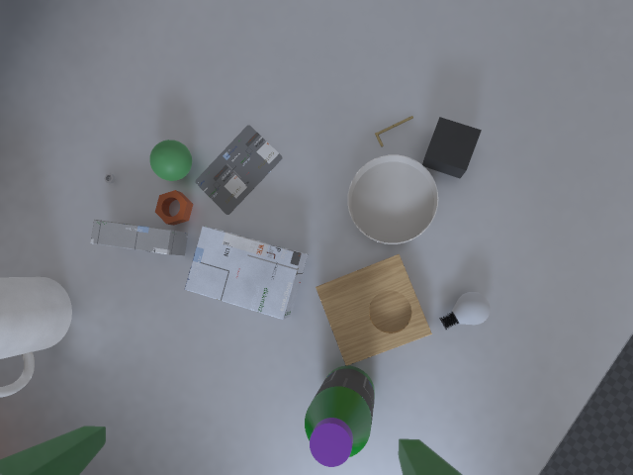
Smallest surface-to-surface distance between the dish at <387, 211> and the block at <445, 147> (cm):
0.4 cm
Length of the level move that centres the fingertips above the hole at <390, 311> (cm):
4.2 cm
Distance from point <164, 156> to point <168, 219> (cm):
6.6 cm
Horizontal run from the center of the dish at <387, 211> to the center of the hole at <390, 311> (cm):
10.8 cm
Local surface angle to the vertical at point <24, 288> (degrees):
0°
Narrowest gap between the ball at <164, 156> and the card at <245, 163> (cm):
1.2 cm
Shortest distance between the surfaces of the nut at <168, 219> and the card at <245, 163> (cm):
1.8 cm
